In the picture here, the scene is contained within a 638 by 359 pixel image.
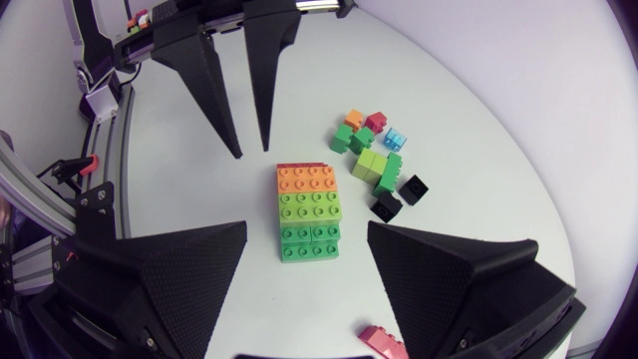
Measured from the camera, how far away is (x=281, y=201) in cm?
22.5

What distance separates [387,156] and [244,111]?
0.812 feet

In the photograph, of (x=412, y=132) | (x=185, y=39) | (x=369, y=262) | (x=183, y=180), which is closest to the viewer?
(x=185, y=39)

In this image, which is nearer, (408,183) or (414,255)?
(414,255)

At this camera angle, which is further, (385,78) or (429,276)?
(385,78)

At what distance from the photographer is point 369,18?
0.741 meters

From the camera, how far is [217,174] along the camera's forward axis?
29.7cm

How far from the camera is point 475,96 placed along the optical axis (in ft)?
1.734

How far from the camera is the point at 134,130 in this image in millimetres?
322

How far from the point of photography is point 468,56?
1.680 feet

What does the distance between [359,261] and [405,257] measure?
0.195m

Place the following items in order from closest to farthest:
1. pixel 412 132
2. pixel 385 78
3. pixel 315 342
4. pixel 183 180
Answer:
pixel 315 342 < pixel 183 180 < pixel 412 132 < pixel 385 78

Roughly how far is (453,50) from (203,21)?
745mm

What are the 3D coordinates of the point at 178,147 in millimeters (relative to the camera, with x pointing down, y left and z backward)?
(-33, 207, -314)

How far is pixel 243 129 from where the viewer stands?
34.6cm

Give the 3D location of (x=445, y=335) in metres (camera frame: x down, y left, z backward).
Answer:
(0.052, -0.042, -0.047)

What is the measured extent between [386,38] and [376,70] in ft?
0.838

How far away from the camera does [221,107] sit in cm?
11.7

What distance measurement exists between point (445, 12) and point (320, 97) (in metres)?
0.565

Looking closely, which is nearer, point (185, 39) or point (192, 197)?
point (185, 39)

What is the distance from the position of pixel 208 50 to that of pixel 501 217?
0.490 metres

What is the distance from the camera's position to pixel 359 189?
0.309m

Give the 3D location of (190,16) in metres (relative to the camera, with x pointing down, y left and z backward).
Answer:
(-0.083, 0.066, -0.091)
